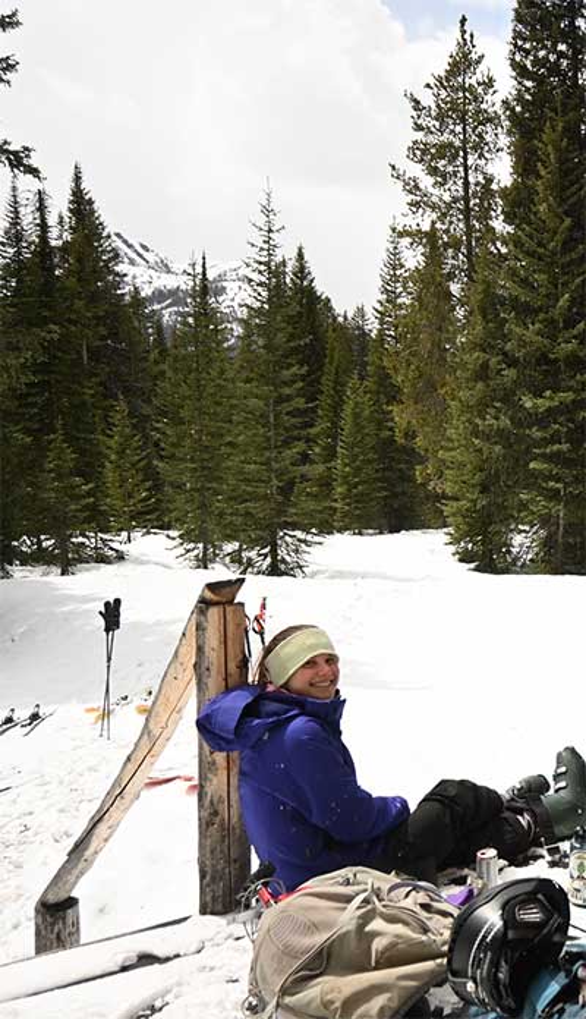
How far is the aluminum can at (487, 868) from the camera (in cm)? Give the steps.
Edge pixels: (486, 848), (486, 888)
True span ~ 19.2 cm
Span in pixels = 888 - 848 = 40 px
Focal length ~ 720 px
Distance = focal length * true span / span in pixels = 720 * 19.2 / 40 = 345.6 cm
